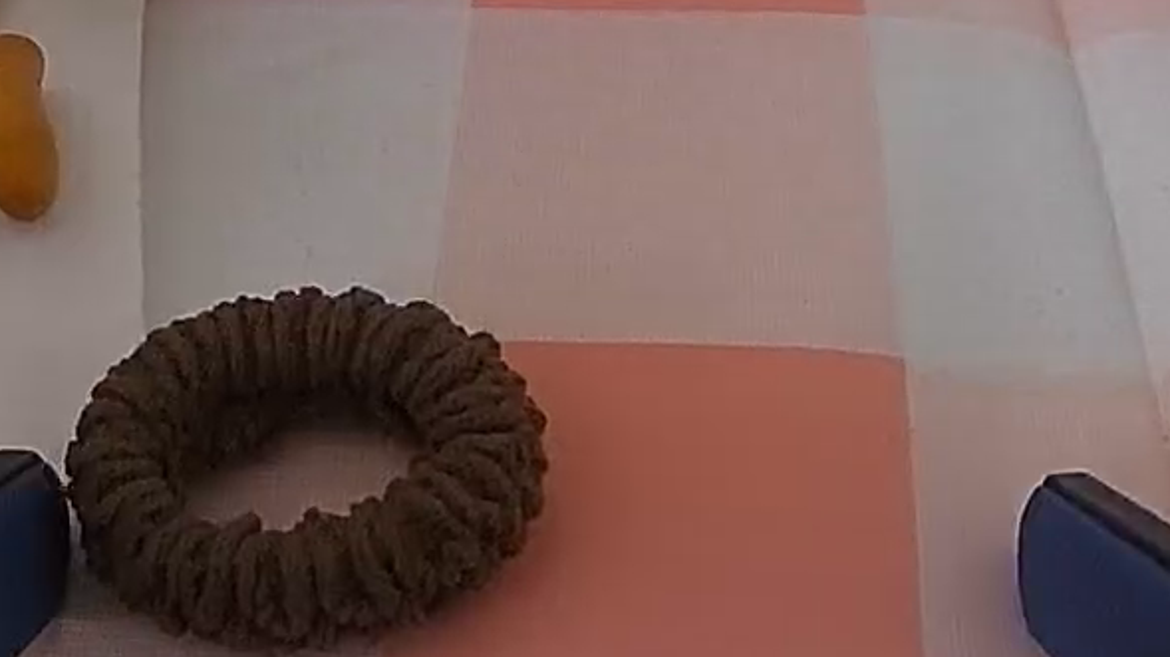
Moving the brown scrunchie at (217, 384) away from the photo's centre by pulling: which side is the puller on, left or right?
left
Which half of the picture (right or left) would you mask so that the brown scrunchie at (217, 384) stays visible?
right
